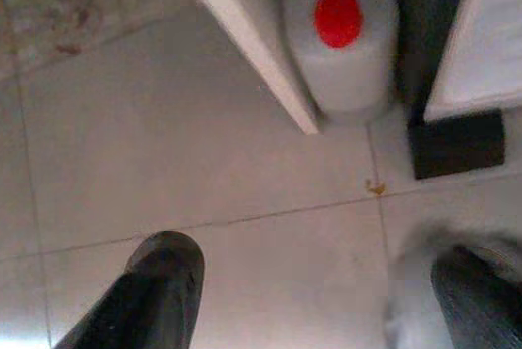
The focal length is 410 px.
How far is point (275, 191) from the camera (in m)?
0.596
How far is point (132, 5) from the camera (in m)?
0.648
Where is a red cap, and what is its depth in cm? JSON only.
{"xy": [339, 44], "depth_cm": 33.9}
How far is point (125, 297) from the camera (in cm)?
6.9
